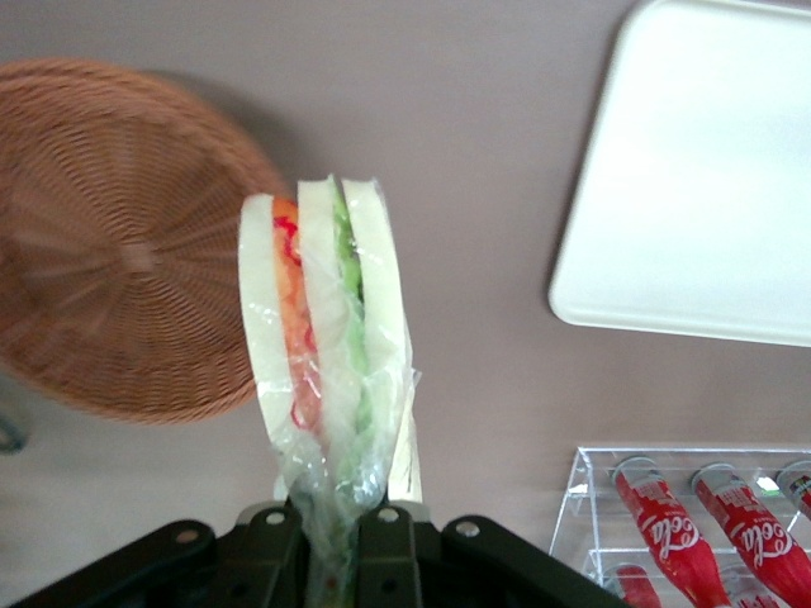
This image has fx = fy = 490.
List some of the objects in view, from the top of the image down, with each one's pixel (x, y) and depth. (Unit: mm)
- brown wicker basket: [123, 193]; 387 mm
- white plastic tray: [691, 212]; 420 mm
- red soda bottle: [676, 545]; 447 mm
- red soda bottle: [768, 550]; 449 mm
- red soda bottle: [630, 583]; 540 mm

